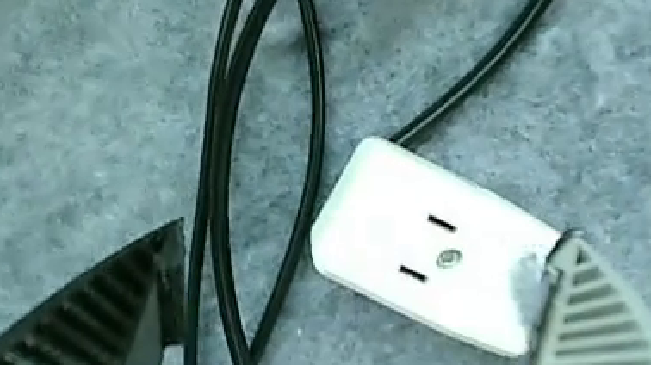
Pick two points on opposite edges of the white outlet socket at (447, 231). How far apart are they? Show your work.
Physical span ≈ 3.0 cm
Endpoints: (406, 315), (472, 182)
Span in pixels = sqrt((472 - 406)^2 + (315 - 182)^2) = 148 px
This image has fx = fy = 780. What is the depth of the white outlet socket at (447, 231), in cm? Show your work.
Distance from the camera = focal length * physical span / span in pixels = 780 * 3.0 / 148 = 15.8 cm
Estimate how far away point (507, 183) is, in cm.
17.1
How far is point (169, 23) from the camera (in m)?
0.186
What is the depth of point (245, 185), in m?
0.183
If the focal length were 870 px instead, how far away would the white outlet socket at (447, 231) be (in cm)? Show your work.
Distance from the camera = focal length * physical span / span in pixels = 870 * 3.0 / 148 = 17.6 cm
